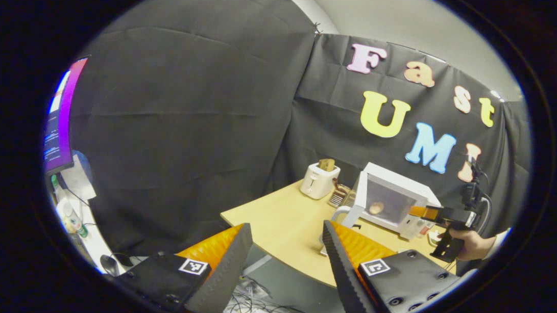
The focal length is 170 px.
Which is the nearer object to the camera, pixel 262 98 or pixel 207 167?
pixel 207 167

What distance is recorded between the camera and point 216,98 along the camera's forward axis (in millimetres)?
734

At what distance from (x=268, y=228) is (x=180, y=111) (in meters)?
0.665

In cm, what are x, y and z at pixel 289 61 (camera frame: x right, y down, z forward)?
(7.4, -80.8, 103.3)

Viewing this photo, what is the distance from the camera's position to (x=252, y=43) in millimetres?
732

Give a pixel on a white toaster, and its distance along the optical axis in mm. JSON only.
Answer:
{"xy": [319, 179], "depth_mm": 802}

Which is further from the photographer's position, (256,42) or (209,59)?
(256,42)

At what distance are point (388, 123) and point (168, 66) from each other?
1351 millimetres

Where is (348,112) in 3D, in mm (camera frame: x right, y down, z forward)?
(517, -372, 1085)

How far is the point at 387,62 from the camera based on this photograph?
2.906 feet

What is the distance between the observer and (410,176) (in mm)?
874

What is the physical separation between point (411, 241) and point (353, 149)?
815 millimetres

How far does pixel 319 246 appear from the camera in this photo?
0.485m

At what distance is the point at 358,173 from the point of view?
1.071 m

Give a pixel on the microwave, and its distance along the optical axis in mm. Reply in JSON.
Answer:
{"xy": [387, 198], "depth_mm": 618}

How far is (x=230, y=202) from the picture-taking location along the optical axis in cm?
106.4

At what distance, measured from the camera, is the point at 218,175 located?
92.0 centimetres

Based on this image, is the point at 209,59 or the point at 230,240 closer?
the point at 230,240

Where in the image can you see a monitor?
[58,131]

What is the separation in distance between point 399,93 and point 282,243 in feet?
4.258
